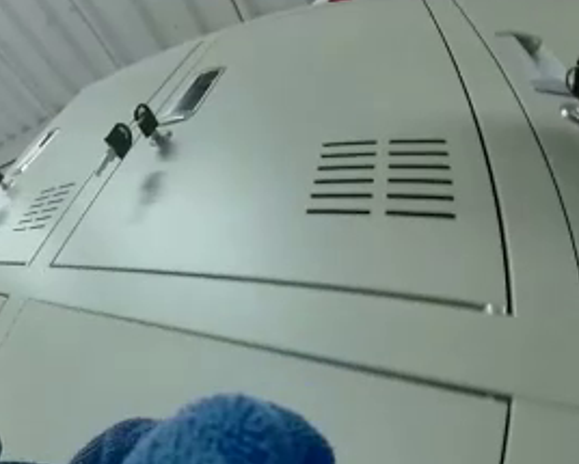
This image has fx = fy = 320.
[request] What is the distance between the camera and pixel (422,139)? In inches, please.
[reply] 7.5 inches
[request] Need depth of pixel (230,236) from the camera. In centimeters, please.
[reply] 16.7 centimeters
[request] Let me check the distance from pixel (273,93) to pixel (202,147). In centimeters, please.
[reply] 7.7 centimeters
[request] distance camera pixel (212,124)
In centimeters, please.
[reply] 26.2 centimeters
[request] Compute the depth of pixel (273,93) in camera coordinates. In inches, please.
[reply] 10.6 inches
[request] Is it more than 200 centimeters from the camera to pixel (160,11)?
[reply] no
